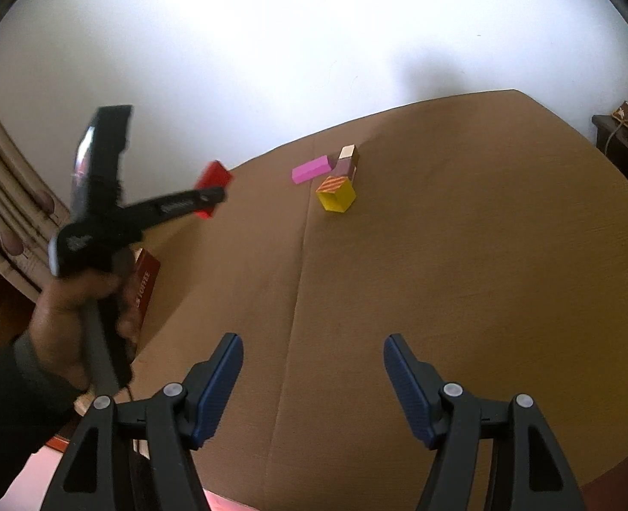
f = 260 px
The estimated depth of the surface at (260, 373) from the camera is 21 cm.
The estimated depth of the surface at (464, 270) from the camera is 19 cm.
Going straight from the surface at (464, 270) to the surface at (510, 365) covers 9 cm.
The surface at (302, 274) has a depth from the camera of 27 cm.
